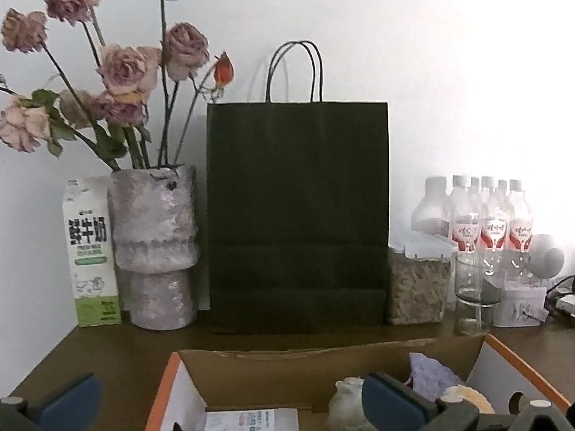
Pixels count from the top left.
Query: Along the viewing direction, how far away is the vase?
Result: ~21.8 inches
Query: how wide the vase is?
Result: ~4.9 inches
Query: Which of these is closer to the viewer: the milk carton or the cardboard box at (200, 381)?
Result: The cardboard box
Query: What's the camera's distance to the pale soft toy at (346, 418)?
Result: ~12.8 inches
